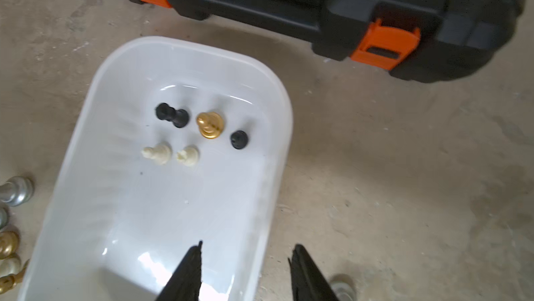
What is the two-direction offset between the gripper axis and the gold pawn located at (209, 120)? left: 3.4 centimeters / up: 0.3 centimeters
how far in front of the tool tip is the gold pawn located at (209, 120), along the approach 12.5 centimeters
